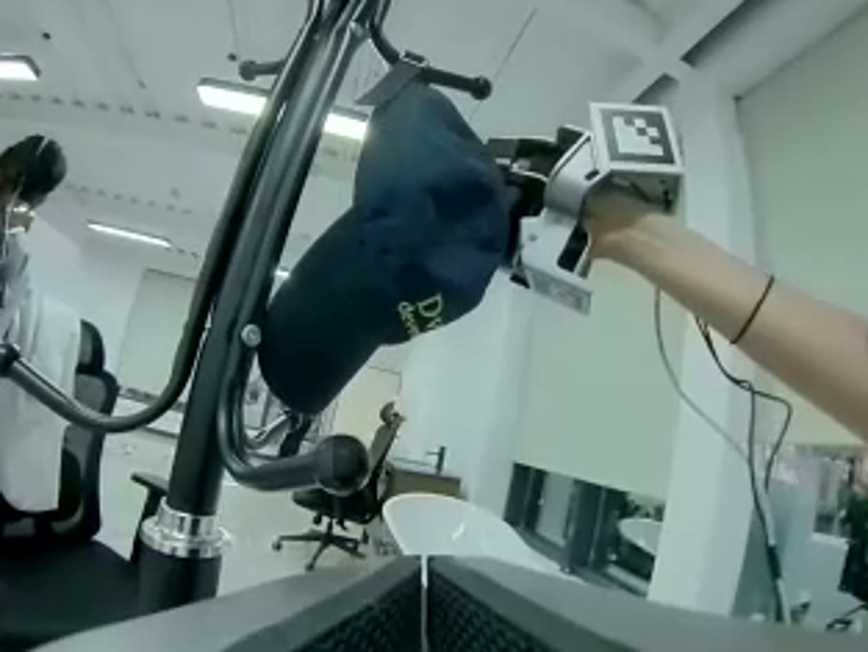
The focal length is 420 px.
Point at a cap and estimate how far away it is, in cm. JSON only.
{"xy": [384, 262], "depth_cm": 24.4}
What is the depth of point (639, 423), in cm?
187.3
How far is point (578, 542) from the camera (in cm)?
214.4
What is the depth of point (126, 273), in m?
4.759
